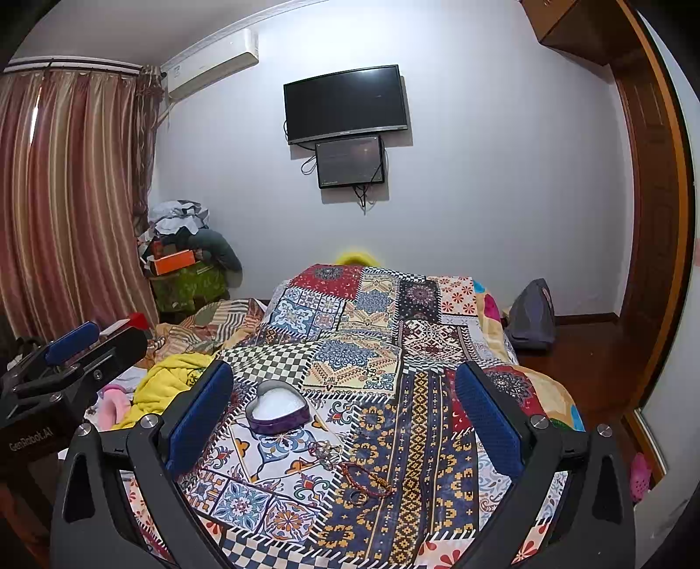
I need to know which is nearer the camera, pixel [416, 403] or the small metal trinket at [325, 453].
Answer:
The small metal trinket at [325, 453].
I need to know which is nearer the camera, pixel [338, 258] or the grey bag at [532, 322].
Answer:
The grey bag at [532, 322].
I need to know which is nearer the camera, pixel [242, 127] or pixel [404, 352].
Answer:
Pixel [404, 352].
I need to know which is nearer the camera, pixel [352, 297] or pixel [469, 91].
Answer:
Pixel [352, 297].
